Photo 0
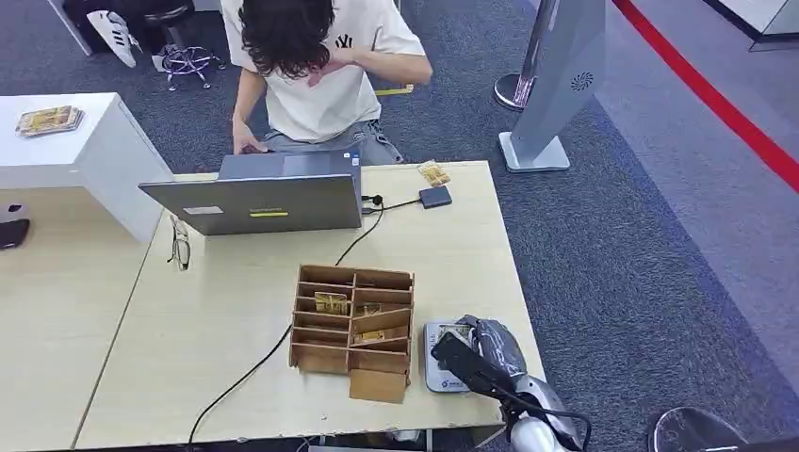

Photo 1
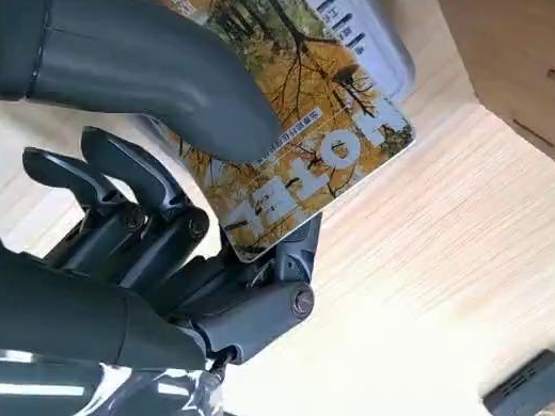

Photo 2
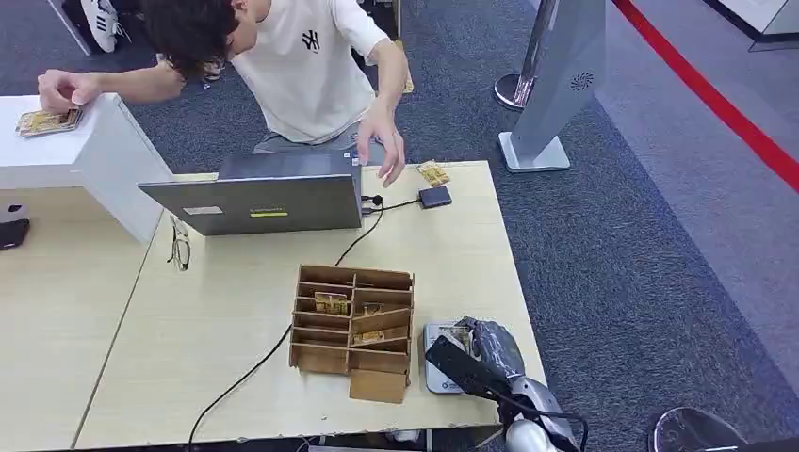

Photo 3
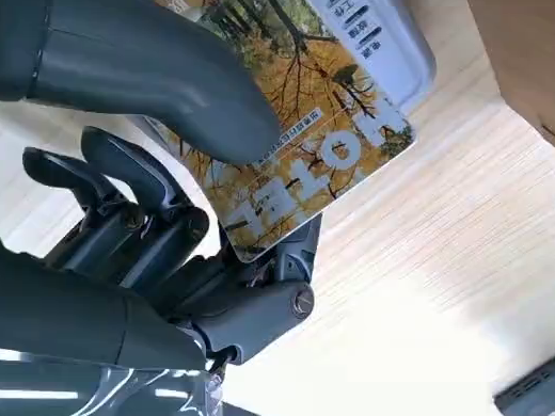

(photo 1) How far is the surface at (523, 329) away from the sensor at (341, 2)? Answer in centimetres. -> 30.5
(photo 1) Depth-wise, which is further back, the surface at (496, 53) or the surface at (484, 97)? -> surface at (484, 97)
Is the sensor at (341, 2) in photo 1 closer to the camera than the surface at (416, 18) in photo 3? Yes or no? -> Yes
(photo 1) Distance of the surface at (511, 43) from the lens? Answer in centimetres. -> 14.7
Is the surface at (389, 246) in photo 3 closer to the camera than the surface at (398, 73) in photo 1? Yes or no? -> No
